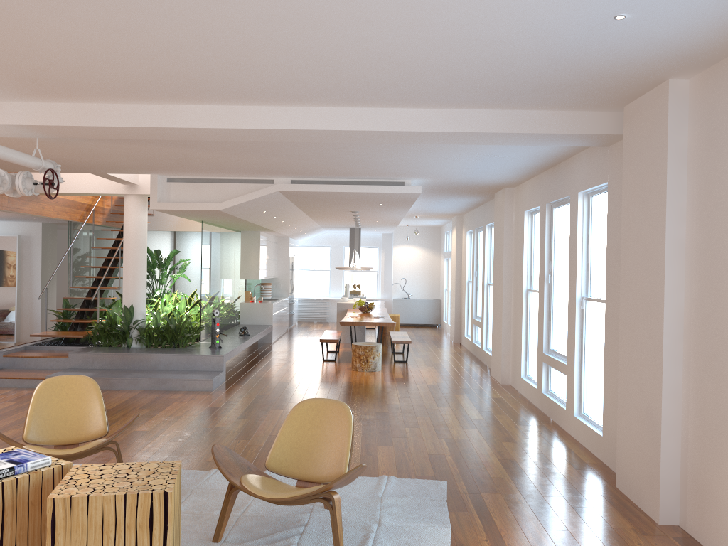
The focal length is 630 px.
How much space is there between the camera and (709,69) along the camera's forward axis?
3.70m

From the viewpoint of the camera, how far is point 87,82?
13.9 feet

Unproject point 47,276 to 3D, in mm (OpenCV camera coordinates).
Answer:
(-6312, 78, 12565)

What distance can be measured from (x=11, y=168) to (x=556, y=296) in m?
6.62

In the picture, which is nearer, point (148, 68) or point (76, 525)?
point (76, 525)

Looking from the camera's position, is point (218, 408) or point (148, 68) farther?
point (218, 408)

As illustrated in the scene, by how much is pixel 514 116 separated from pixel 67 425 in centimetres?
401

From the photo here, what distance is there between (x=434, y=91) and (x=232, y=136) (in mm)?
1728

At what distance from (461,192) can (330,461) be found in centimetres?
614

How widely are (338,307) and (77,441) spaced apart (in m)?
8.62

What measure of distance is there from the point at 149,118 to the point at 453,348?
29.1 ft

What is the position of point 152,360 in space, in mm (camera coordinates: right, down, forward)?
(-2843, 1180, 8474)

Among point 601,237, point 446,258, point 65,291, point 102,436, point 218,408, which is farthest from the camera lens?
point 446,258

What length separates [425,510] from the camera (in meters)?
4.13

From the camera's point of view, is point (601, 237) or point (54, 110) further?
point (601, 237)

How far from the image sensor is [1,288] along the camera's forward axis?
12218 millimetres

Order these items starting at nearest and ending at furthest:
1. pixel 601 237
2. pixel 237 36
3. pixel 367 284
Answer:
pixel 237 36 → pixel 601 237 → pixel 367 284

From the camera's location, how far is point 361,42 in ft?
11.1

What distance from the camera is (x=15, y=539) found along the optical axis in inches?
123

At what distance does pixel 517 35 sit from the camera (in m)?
3.24

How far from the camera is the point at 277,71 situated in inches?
154

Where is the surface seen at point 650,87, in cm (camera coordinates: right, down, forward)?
(187, -121, 412)

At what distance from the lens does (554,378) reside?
6.92m
